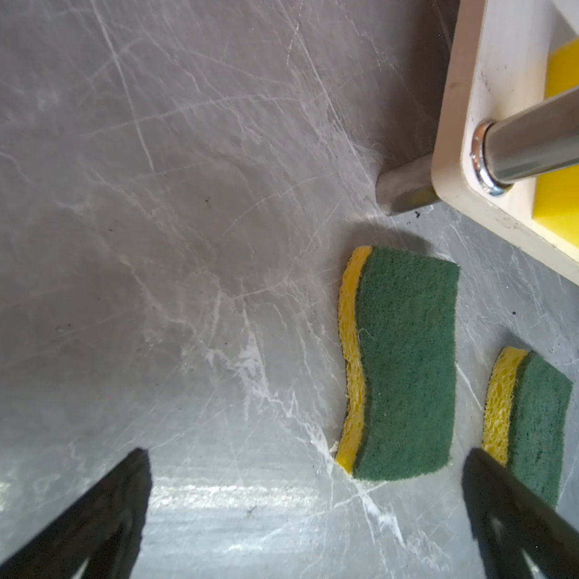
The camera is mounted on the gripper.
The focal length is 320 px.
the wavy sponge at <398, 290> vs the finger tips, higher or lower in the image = higher
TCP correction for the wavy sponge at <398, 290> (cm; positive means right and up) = (+5.0, +0.8)
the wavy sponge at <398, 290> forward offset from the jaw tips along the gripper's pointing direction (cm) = 9.0
